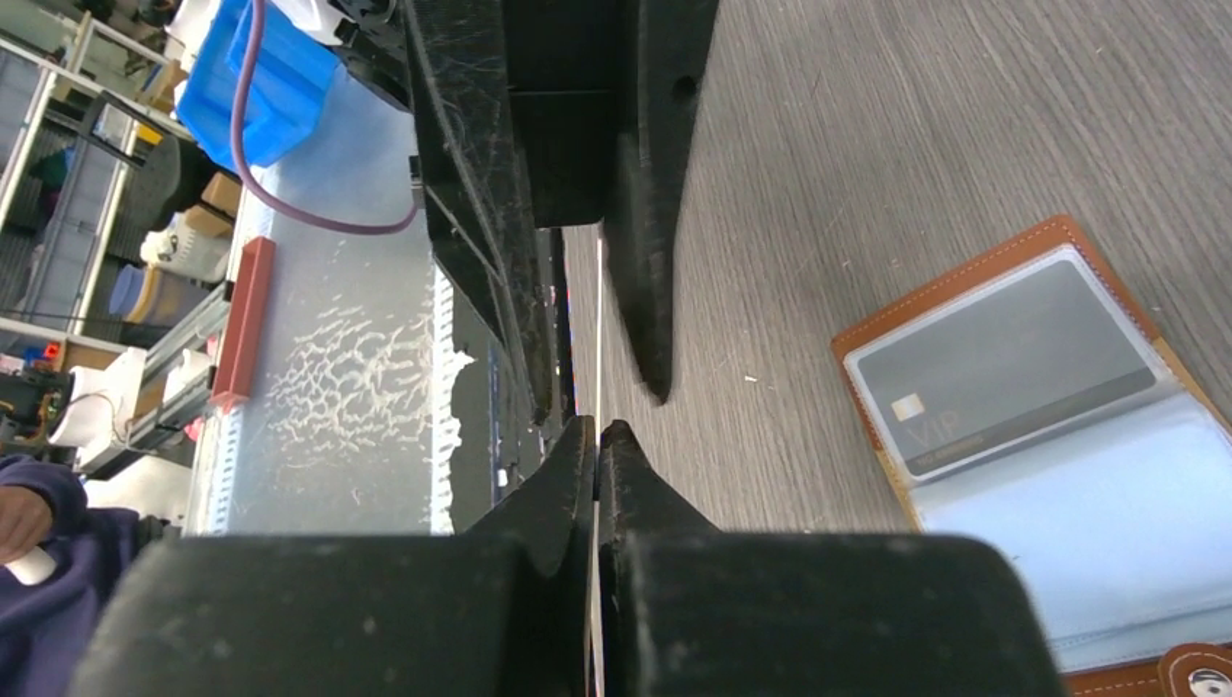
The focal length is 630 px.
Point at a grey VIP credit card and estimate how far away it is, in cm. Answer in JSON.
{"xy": [1011, 363], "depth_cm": 23.4}
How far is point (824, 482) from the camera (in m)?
0.278
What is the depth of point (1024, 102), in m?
0.268
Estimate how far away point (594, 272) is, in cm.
40.8
